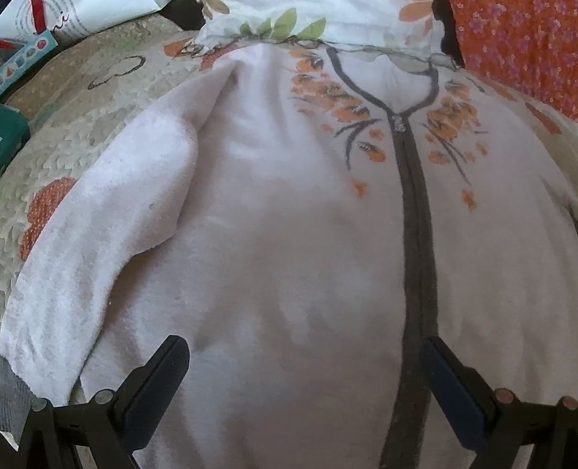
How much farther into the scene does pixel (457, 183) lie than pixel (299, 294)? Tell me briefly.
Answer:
Estimated 4.2 cm.
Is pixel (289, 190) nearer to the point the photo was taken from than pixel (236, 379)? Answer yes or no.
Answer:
No
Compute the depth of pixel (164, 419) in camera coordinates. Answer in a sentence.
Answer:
Pixel (164, 419) sits about 10.2 cm away.
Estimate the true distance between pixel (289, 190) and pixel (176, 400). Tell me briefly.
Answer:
Approximately 14.4 cm.
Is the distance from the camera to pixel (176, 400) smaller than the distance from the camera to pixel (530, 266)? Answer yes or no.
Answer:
Yes
